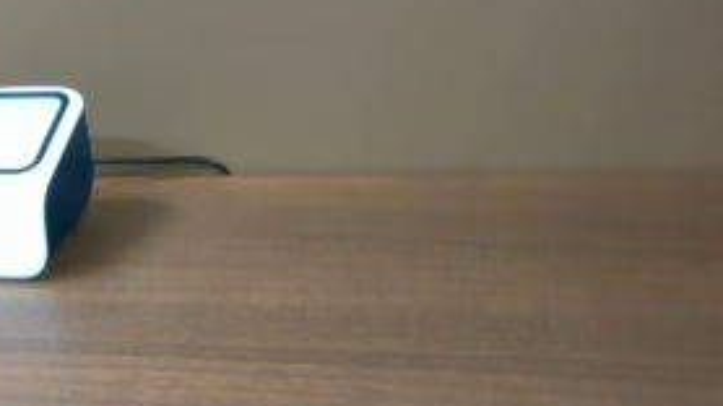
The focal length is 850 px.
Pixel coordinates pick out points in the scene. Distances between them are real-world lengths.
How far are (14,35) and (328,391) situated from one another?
37.0 cm

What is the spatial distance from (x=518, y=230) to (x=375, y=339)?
0.488 feet

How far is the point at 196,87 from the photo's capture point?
0.61 m

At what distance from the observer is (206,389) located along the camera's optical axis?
1.332 feet

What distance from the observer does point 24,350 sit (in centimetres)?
43.5

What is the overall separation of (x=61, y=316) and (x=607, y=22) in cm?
39.7

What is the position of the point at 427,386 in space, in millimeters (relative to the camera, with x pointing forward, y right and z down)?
(408, 29, 86)

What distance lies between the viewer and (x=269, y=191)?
0.61m

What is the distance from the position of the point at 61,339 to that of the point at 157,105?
9.00 inches

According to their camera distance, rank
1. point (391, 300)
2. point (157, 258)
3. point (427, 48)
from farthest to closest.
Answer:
1. point (427, 48)
2. point (157, 258)
3. point (391, 300)

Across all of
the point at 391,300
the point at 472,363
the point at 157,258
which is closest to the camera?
the point at 472,363

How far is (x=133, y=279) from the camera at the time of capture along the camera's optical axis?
500mm

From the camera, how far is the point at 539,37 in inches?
23.32

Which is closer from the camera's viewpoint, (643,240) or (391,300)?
(391,300)

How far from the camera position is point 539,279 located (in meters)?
0.50

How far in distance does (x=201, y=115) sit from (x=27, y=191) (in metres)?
0.17

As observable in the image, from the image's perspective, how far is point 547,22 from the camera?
588mm

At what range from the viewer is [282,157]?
2.084ft

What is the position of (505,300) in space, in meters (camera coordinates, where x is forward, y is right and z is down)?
(0.477, 0.076, 0.053)

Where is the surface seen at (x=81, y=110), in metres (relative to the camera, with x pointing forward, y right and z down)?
(0.535, -0.184, -0.061)

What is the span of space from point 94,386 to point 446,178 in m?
0.31

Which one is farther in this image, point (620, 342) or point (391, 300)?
point (391, 300)

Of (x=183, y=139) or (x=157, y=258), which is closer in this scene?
(x=157, y=258)
